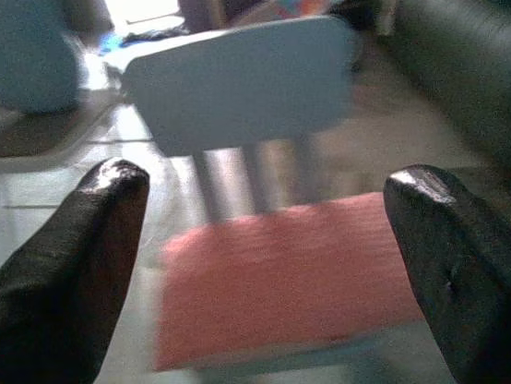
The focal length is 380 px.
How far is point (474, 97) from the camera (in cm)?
96.7
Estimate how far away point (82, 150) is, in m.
0.85
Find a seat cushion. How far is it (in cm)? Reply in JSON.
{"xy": [301, 277], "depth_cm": 51.5}
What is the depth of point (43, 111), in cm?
97.7
